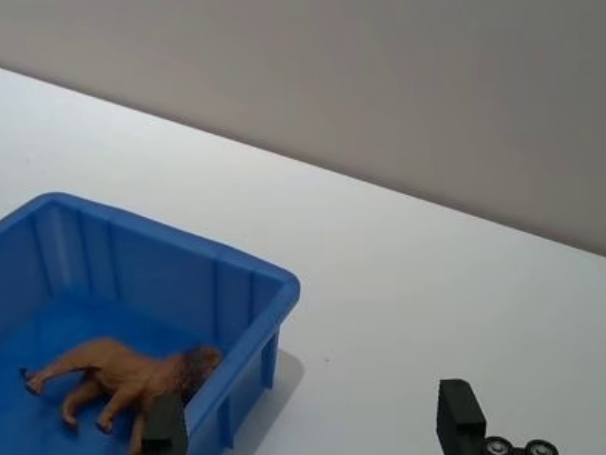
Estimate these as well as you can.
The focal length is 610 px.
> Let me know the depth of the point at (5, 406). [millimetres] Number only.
323
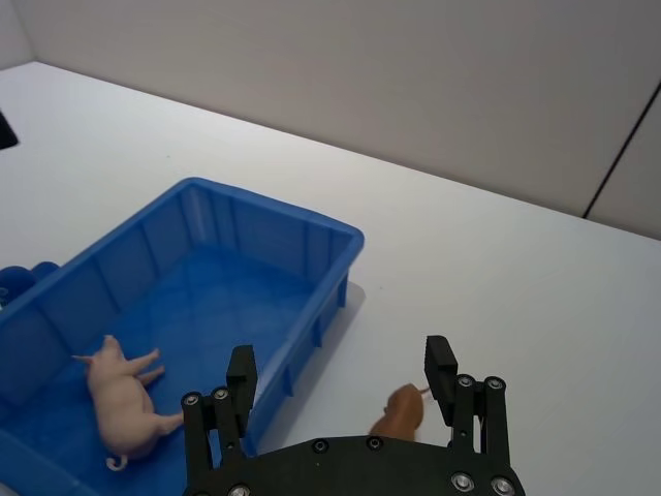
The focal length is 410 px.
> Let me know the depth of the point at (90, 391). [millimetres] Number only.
262
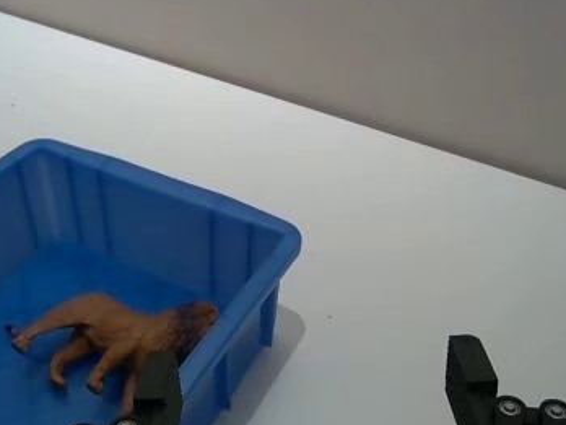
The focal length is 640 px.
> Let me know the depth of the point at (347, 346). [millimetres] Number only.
364
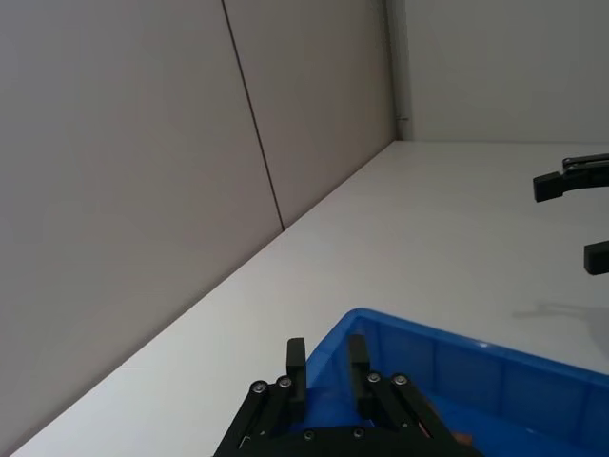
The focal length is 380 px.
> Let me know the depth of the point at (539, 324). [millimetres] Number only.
356
